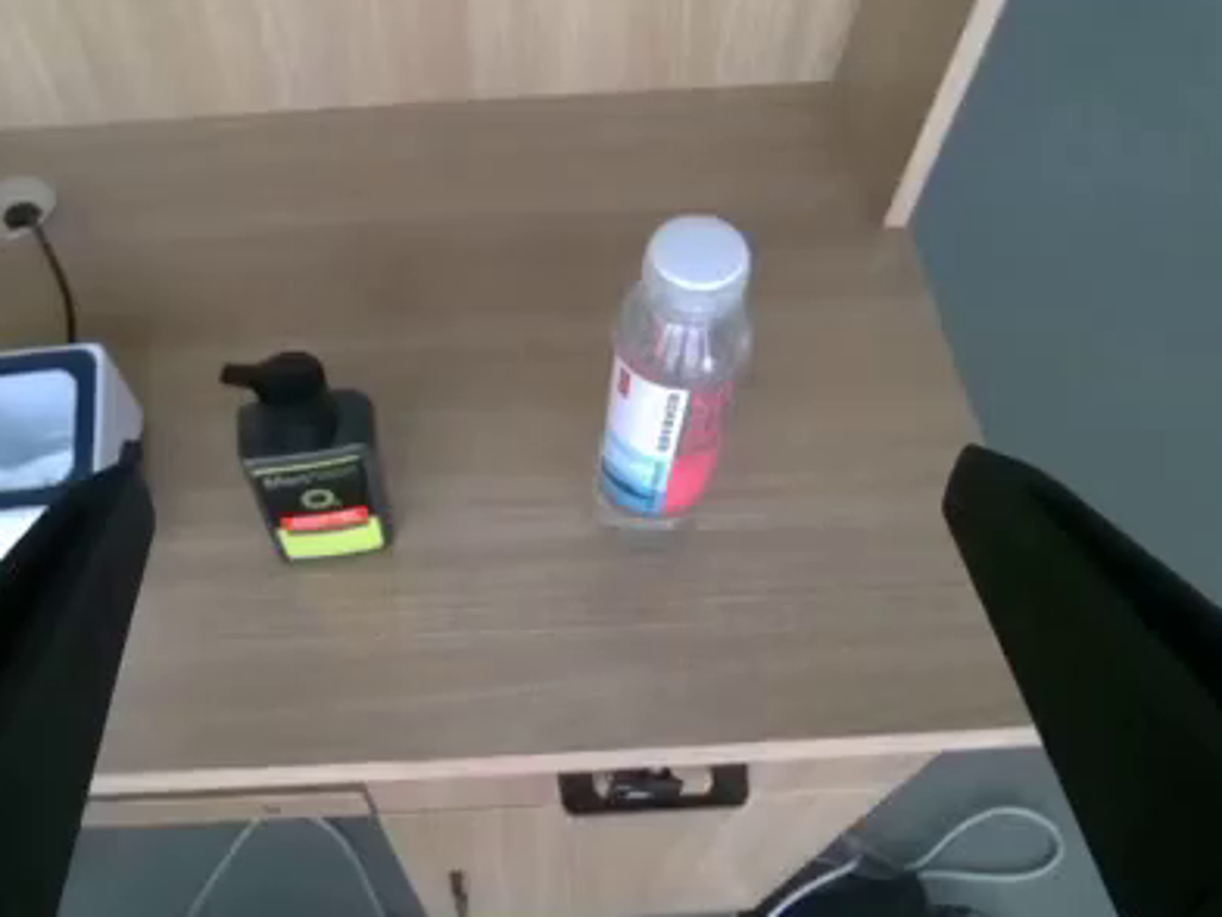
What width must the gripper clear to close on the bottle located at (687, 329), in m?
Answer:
0.054 metres.
